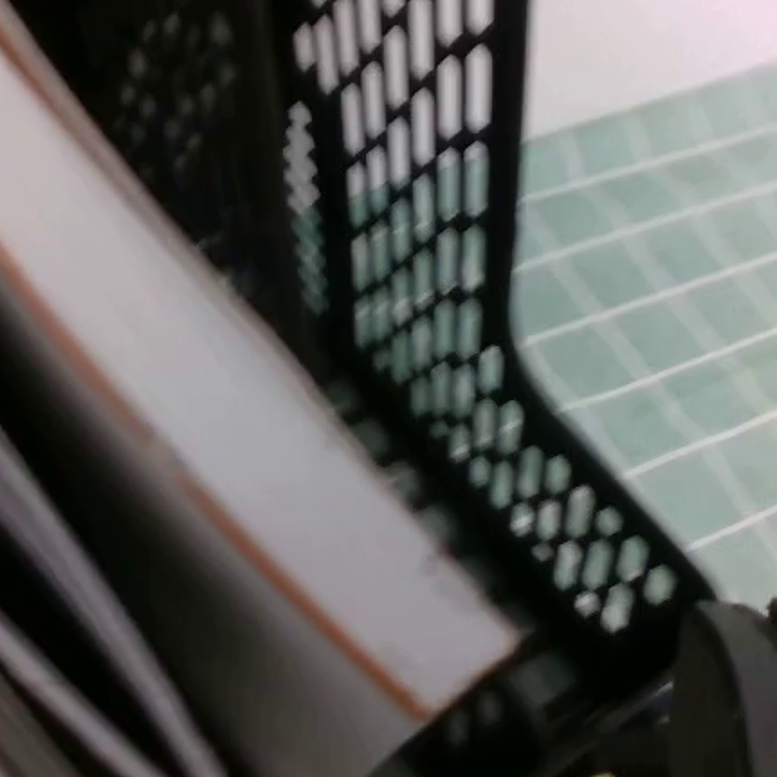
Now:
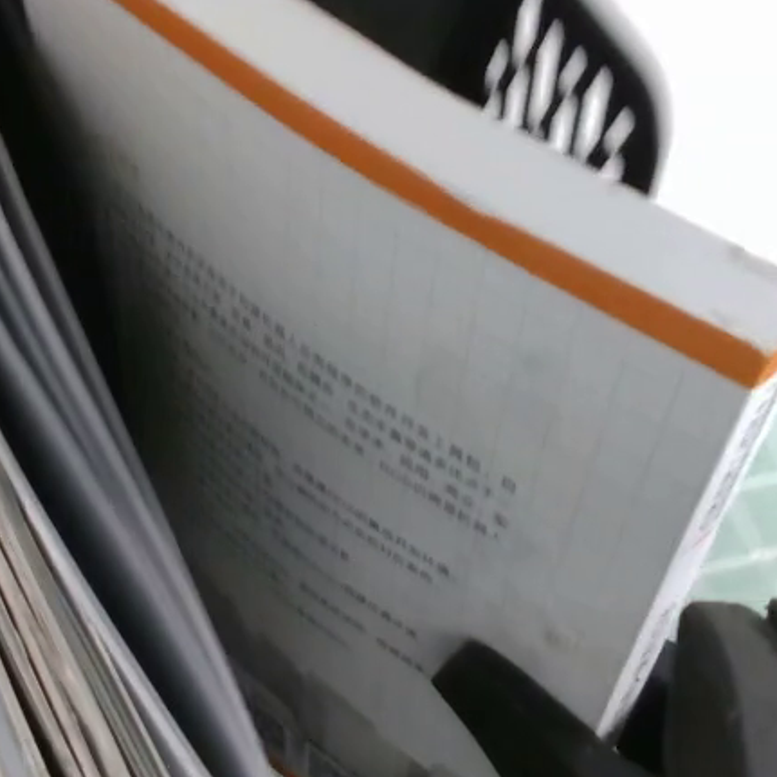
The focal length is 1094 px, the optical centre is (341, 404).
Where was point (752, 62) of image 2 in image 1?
out of view
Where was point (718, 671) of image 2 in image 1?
on the gripper
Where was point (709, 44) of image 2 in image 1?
out of view
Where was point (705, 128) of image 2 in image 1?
out of view
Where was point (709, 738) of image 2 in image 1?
on the gripper
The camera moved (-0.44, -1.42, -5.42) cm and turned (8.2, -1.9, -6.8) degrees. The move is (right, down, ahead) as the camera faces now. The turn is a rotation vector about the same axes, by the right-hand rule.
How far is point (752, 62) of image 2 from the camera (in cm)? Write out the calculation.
Match in image 1: out of view, so can't triangulate
Depth ~ 50.1 cm
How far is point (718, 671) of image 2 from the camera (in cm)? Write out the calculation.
Match in image 1: it moves with the camera, so can't triangulate
Depth ~ 10.1 cm
